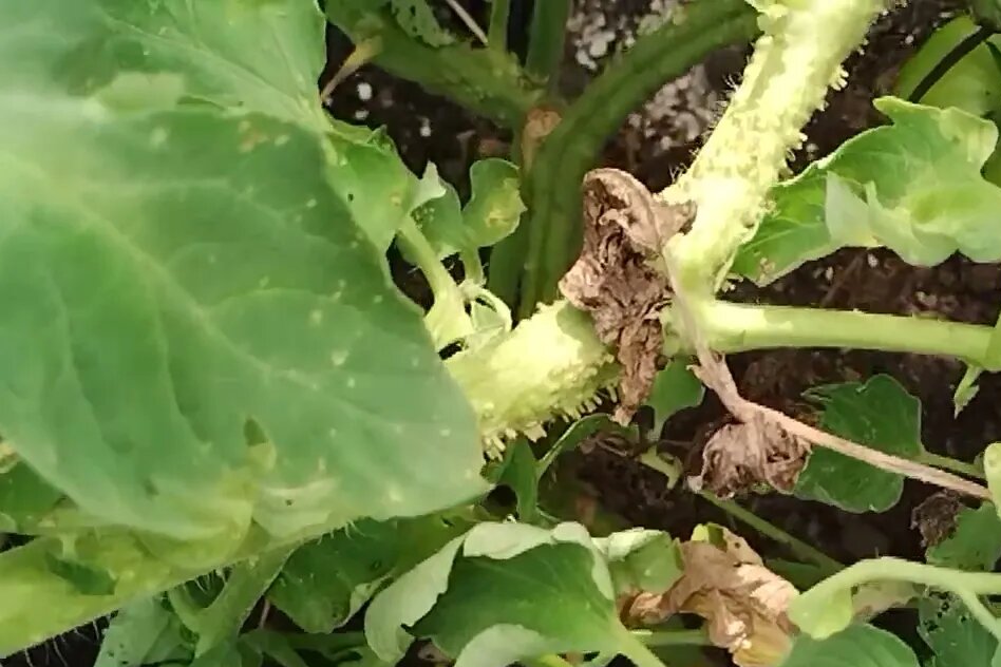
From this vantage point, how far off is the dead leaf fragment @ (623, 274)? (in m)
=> 0.475 m
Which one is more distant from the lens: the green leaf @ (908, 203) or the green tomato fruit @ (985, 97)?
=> the green tomato fruit
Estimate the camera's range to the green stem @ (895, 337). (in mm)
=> 486 mm
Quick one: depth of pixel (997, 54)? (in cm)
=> 57.9 cm
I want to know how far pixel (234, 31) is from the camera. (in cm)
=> 41.2 cm
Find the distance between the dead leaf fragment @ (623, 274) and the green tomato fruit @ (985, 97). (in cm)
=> 14.3 cm
